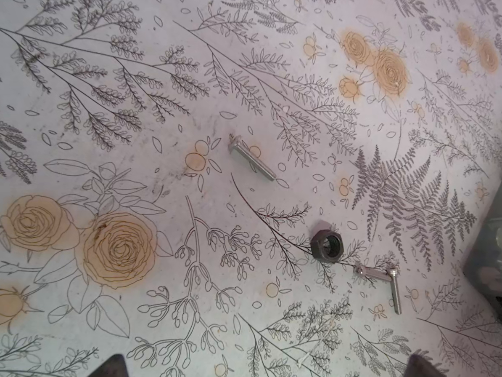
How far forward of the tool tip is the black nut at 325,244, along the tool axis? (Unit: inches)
4.4 in
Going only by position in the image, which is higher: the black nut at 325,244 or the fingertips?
The black nut at 325,244
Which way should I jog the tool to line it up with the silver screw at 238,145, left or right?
Left
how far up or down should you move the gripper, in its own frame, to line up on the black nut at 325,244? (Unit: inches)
1.2 in down
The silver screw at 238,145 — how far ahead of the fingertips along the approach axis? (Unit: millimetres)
124 mm
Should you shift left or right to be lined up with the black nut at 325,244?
Right
